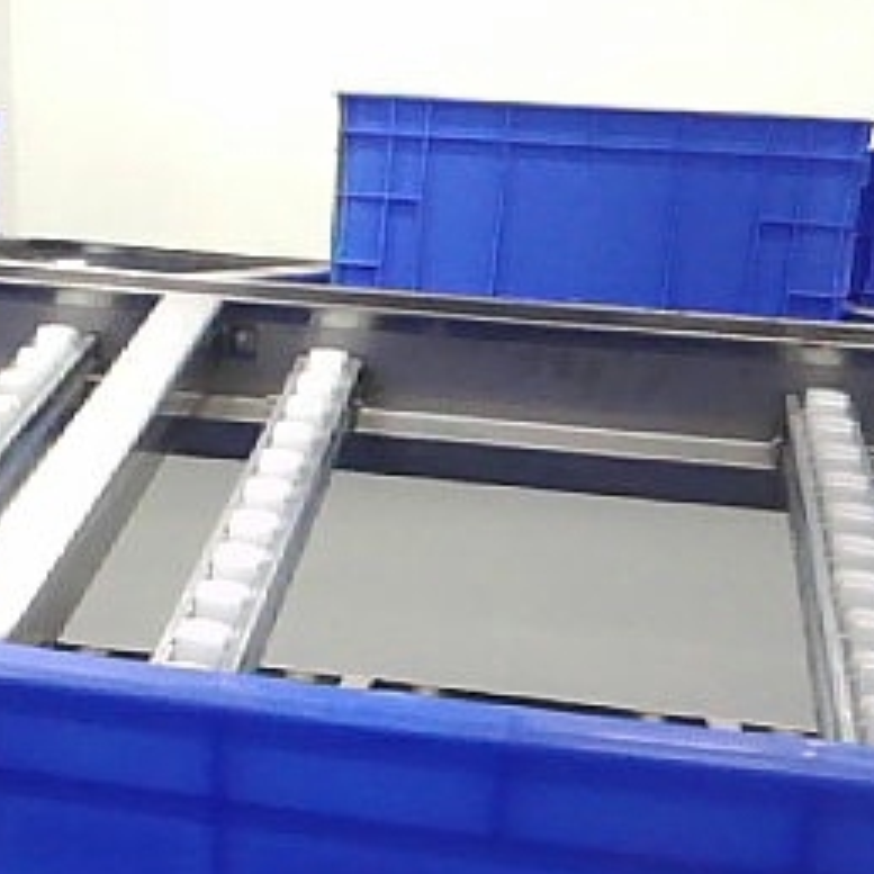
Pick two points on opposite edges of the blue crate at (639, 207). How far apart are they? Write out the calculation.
True size ≈ 42.5 cm
Edges: (339, 191), (855, 220)
Size in the image = √((855 − 339)² + (220 − 191)²) = 517 px
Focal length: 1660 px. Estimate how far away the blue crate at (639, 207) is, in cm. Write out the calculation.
Depth = focal length × true size ÷ size in the image = 1660 × 42.5 ÷ 517 = 136.5 cm
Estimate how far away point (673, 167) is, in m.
1.379
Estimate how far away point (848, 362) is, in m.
1.017
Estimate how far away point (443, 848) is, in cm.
40.5
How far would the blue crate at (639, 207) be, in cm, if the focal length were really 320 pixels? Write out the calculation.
Depth = focal length × true size ÷ size in the image = 320 × 42.5 ÷ 517 = 26.3 cm
